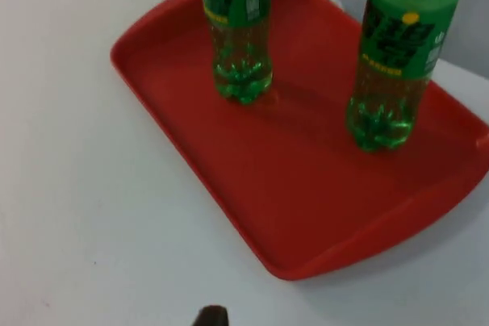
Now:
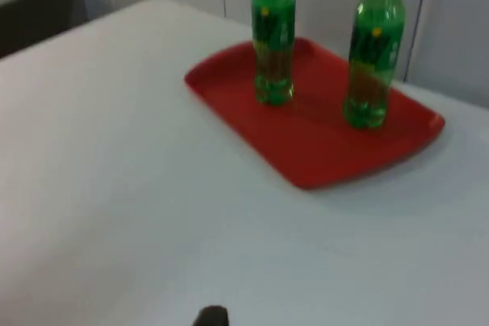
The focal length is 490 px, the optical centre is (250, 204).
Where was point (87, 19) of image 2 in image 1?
out of view
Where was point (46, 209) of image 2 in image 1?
out of view
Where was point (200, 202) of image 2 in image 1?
[124, 302]
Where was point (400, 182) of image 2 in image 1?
[435, 259]
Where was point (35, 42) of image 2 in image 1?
out of view
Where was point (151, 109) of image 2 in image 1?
[59, 108]
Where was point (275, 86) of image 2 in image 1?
[244, 73]
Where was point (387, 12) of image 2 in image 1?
out of view
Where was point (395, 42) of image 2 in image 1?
[441, 33]
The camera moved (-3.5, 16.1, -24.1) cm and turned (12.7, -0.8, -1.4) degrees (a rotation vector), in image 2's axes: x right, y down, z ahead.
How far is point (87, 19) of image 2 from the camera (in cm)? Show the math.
In image 1: out of view, so can't triangulate
Depth: about 135.1 cm
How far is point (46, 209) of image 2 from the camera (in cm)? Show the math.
In image 1: out of view, so can't triangulate
Depth: about 60.9 cm
